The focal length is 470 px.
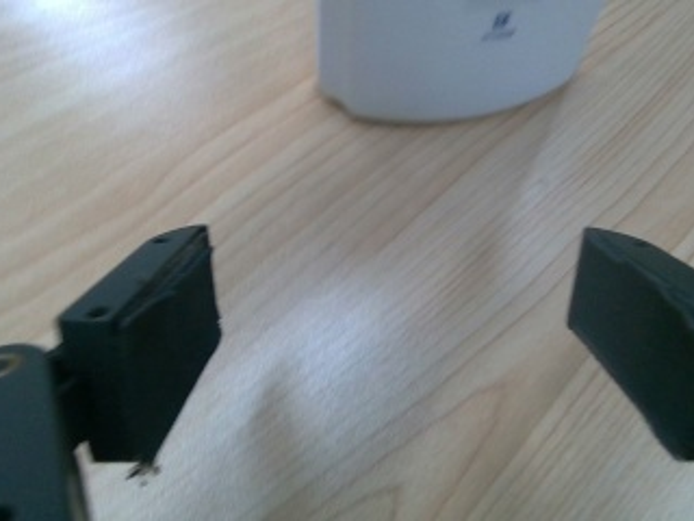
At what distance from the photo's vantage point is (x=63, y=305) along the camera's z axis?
147 mm

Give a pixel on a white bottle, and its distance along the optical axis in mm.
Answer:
(458,53), 150 mm

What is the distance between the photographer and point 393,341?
13.8 centimetres

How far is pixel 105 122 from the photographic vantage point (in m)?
0.18

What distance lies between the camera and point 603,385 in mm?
129

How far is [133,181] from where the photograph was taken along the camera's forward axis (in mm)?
168

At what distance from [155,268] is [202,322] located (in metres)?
0.02

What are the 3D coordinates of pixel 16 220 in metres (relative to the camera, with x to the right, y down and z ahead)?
(-0.111, -0.014, 0.162)

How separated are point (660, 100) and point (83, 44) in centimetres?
23.6

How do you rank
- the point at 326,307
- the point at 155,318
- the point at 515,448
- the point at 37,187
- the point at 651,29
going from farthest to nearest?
the point at 651,29
the point at 37,187
the point at 326,307
the point at 515,448
the point at 155,318

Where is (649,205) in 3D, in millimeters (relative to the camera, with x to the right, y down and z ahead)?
(103, -19, 156)

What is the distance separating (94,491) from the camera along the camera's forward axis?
123 millimetres

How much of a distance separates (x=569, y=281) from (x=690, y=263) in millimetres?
41

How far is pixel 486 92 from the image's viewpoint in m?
0.17

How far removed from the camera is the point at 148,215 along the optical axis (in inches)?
6.34

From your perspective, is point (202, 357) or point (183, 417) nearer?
point (202, 357)

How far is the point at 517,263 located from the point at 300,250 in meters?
0.07

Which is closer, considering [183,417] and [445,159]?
[183,417]
